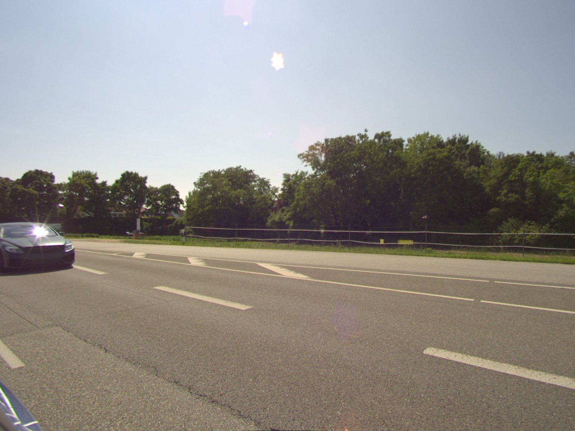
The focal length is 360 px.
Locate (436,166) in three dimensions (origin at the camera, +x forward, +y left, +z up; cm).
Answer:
(4340, -1803, 572)

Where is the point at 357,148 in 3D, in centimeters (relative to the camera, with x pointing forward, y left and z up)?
(4796, -944, 865)

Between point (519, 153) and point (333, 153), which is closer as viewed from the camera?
point (519, 153)

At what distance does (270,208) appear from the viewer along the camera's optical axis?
248ft

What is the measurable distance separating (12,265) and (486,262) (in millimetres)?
16239

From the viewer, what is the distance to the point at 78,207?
76.9m

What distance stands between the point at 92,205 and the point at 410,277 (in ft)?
267

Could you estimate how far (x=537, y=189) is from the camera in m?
37.6

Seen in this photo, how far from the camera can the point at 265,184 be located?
76.3 m

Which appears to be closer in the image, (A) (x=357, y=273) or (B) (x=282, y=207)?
(A) (x=357, y=273)

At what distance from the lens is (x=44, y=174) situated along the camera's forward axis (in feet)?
241

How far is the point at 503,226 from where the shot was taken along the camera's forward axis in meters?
38.7

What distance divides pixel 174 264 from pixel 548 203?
133ft

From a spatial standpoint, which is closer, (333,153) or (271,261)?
(271,261)

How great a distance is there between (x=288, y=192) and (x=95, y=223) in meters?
49.0

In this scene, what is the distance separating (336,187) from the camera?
146ft

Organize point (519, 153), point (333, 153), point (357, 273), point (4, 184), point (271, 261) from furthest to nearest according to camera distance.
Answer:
point (4, 184) → point (333, 153) → point (519, 153) → point (271, 261) → point (357, 273)

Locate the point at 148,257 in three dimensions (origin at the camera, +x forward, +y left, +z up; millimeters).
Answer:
(14395, 5575, -1647)

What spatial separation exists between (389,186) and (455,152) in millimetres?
10260

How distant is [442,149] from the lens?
4578 centimetres

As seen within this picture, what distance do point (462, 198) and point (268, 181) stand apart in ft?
141

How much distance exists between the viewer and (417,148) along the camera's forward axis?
191 ft

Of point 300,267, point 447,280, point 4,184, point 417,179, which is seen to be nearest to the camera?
point 447,280
